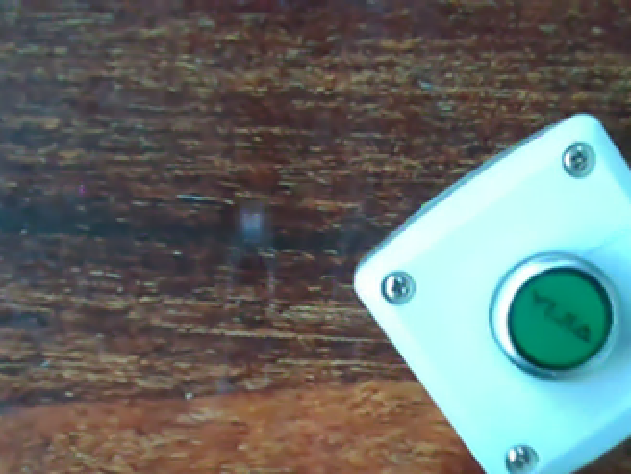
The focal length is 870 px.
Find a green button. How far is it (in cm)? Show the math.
Location: (560, 316)
Opposite edges: (543, 368), (576, 270)
Span in the image = √((576 − 543)² + (368 − 270)²) = 103 px
True span ≈ 2.3 cm
Depth = focal length × true span ÷ span in the image = 870 × 2.3 ÷ 103 = 19.4 cm
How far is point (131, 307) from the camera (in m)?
0.28
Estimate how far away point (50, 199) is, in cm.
27.0
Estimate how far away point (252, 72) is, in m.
0.27
